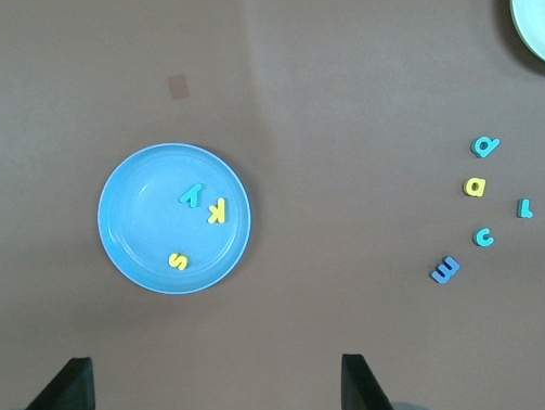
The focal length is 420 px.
how far between the point at (333, 90) and the point at (103, 335)
I need it in centimeters. A rough figure will do. Use a full sentence.

As the crow flies, the point at (333, 90) to the point at (103, 335) is 46 centimetres.

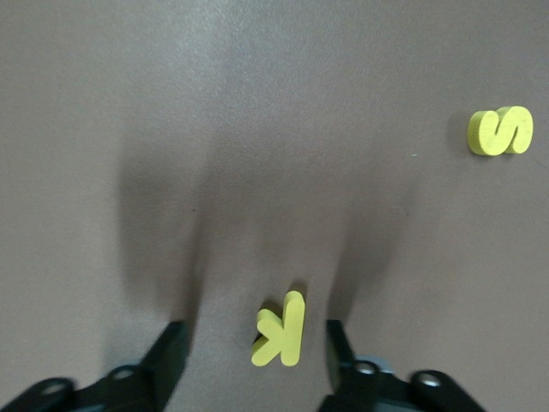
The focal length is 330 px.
how far between the point at (105, 381) and the point at (219, 180)
I need it in centimeters. A rough figure will do. Use a full sentence.

As the crow flies, the point at (105, 381) to the point at (219, 180) is 8 centimetres.

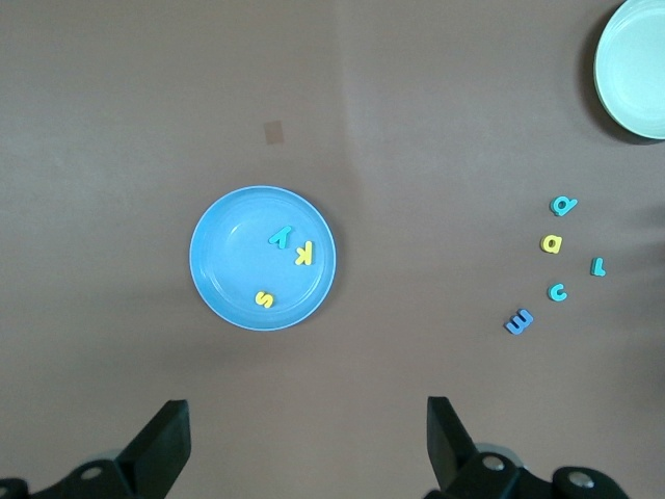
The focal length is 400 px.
how far between the point at (137, 378) and the point at (295, 162)
I need it in centimeters. A rough figure will do. Use a full sentence.

As the crow flies, the point at (137, 378) to the point at (295, 162) is 39 centimetres.

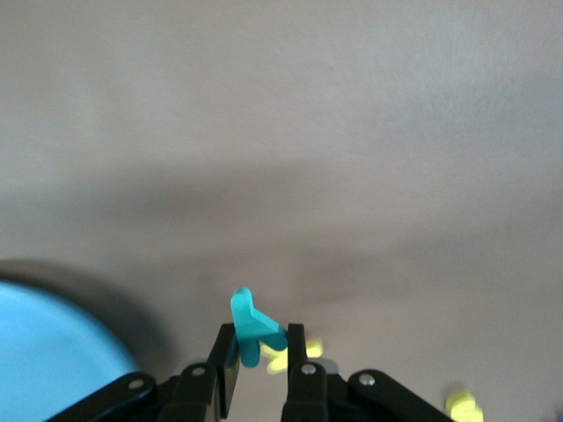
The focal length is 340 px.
how far between the point at (252, 117) and the point at (475, 71)
I need it in centimeters. A rough figure will do. Use a full sentence.

As the crow flies, the point at (252, 117) to the point at (475, 71) is 12 centimetres.

